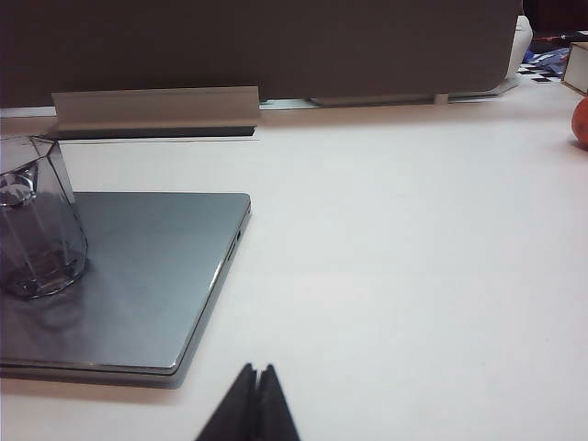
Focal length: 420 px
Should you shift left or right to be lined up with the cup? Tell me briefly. I'd say left.
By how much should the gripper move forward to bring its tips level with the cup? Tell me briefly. The cup: 182 mm.
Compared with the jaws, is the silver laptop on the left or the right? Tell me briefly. Confirmed: left.
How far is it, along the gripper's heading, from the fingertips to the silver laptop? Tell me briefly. About 144 mm.
